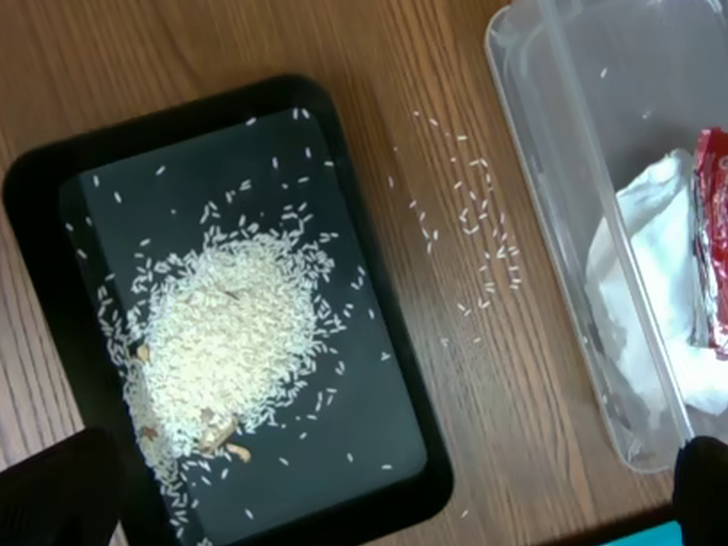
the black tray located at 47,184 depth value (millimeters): 348
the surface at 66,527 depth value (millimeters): 84
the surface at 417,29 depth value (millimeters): 365
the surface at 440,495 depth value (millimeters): 368
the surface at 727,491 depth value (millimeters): 79
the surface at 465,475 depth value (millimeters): 381
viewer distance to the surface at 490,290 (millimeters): 375
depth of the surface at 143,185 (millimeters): 360
